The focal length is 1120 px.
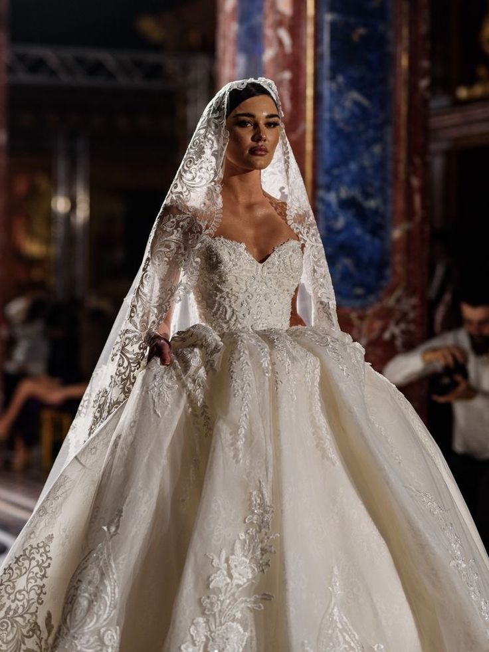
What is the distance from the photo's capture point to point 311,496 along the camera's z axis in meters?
3.17

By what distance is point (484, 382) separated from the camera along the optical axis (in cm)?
509

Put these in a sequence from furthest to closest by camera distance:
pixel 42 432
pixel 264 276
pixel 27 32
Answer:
pixel 27 32 → pixel 42 432 → pixel 264 276

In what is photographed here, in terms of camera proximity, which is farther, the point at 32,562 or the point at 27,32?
the point at 27,32

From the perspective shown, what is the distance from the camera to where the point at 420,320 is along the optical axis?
19.3 feet

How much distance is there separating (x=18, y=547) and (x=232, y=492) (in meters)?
0.71

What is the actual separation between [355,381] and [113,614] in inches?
39.8

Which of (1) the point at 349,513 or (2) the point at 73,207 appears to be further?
(2) the point at 73,207

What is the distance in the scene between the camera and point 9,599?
129 inches

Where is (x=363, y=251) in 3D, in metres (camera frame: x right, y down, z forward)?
(0.60, -0.38, 5.68)

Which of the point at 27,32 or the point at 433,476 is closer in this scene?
the point at 433,476

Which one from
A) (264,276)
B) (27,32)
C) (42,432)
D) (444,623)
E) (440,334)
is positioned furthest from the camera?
(27,32)

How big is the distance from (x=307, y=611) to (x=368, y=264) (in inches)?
117

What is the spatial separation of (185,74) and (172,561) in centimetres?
1068

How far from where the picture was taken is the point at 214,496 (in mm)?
3072

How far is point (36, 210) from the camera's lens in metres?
15.4

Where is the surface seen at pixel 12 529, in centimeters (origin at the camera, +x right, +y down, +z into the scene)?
(-125, 109, 604)

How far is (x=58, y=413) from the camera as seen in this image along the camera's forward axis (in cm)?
852

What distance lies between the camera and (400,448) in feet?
11.3

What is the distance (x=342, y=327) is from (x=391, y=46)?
144cm

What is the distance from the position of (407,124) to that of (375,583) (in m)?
3.21

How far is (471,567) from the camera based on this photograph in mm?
3250

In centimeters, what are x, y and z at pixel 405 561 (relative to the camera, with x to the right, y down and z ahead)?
(46, 67, 321)
